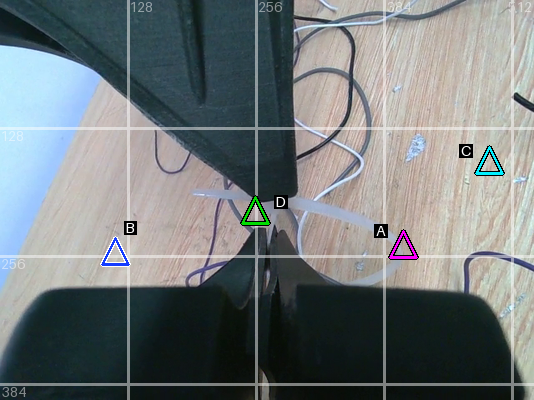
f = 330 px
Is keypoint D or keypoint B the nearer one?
keypoint D

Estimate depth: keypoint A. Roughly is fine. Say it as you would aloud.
seventeen centimetres

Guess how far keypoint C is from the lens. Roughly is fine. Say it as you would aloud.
sixteen centimetres

